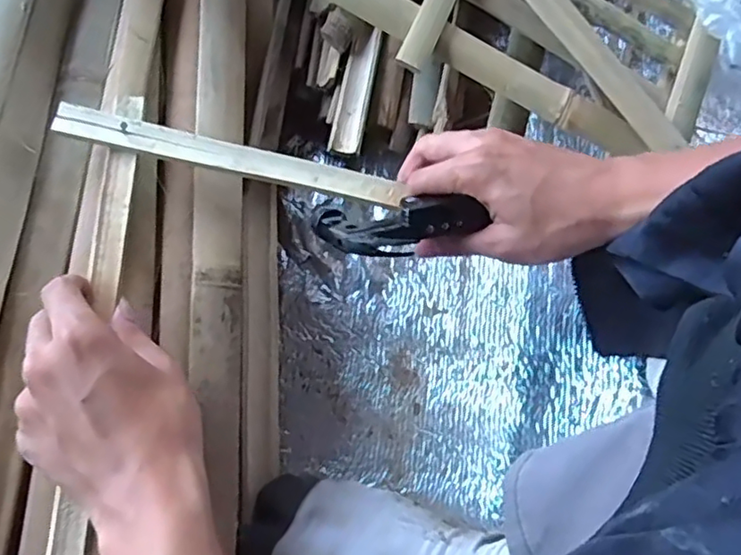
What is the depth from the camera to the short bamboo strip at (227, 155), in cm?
40.5
